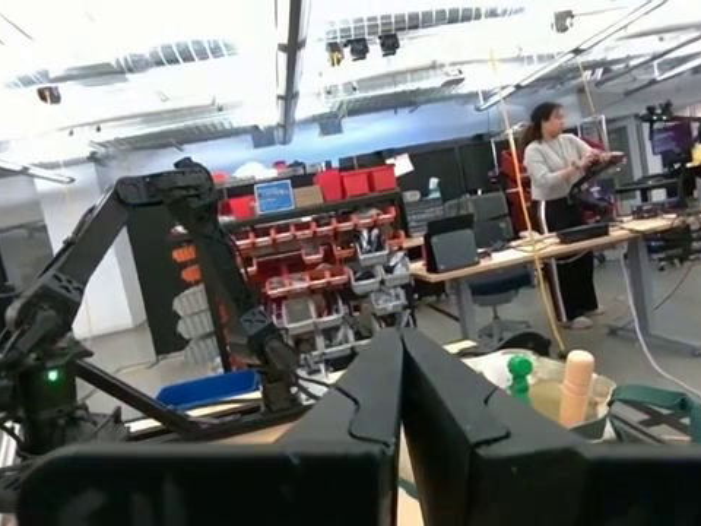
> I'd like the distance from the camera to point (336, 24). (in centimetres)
About 403.9 centimetres.
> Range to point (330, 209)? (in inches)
About 92.6 inches.
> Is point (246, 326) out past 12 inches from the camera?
Yes.
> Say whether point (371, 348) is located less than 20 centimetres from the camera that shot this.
Yes.
